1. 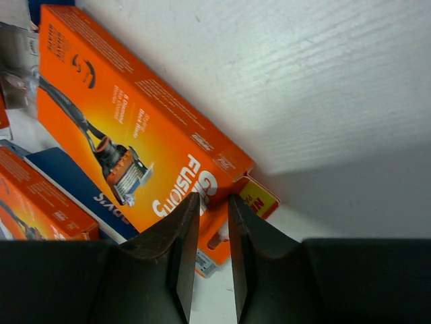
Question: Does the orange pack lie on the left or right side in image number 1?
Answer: left

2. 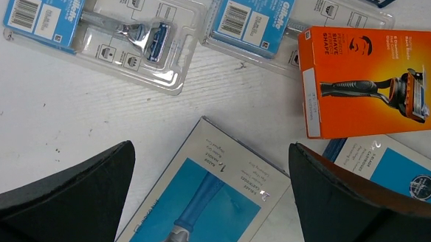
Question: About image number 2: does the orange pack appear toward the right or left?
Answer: right

